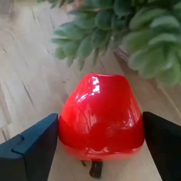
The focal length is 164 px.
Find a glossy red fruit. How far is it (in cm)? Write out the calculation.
Position in the image: (100, 118)
Endpoints: (77, 86), (123, 158)
Size in the image = √((123 - 77)² + (158 - 86)²) = 85 px
True size ≈ 5.0 cm
Distance from the camera = focal length × true size / size in the image = 164 × 5.0 / 85 = 9.6 cm
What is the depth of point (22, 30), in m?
0.13
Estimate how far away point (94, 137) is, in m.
0.09
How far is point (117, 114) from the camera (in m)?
0.09
